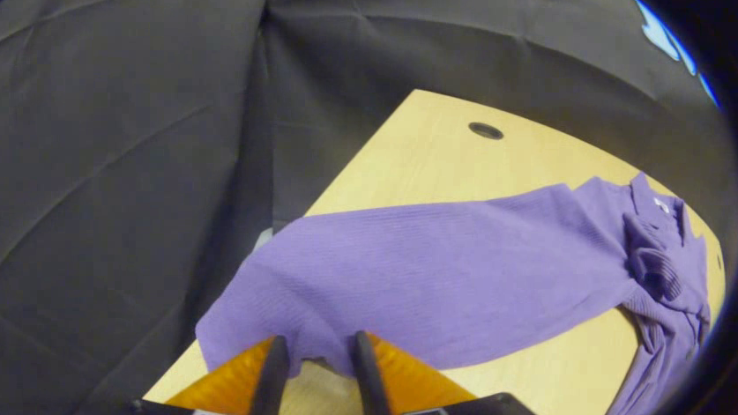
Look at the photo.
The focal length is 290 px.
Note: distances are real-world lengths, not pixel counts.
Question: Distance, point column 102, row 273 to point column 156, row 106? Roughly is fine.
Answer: The estimated distance from point column 156, row 106 to point column 102, row 273 is 0.38 m.

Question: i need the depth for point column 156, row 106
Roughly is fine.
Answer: In this image, the depth of point column 156, row 106 is roughly 0.40 m.

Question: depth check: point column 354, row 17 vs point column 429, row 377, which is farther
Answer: Between point column 429, row 377 and point column 354, row 17, the one that lies farther from the camera is point column 354, row 17.

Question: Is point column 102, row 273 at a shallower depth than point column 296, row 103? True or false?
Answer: True.

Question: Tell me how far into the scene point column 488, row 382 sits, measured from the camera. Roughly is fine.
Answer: Point column 488, row 382 sits 0.13 m from the camera.

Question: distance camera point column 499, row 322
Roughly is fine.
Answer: In this image, the depth of point column 499, row 322 is roughly 0.16 m.

